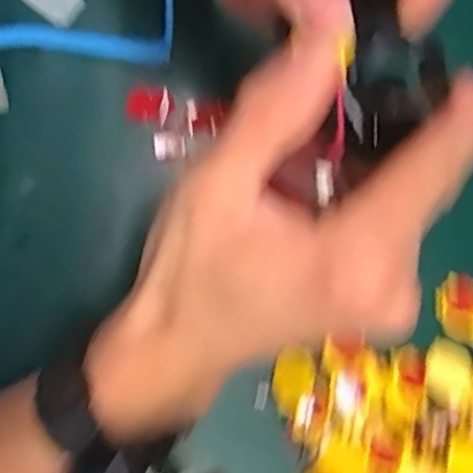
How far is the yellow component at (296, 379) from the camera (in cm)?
29.0
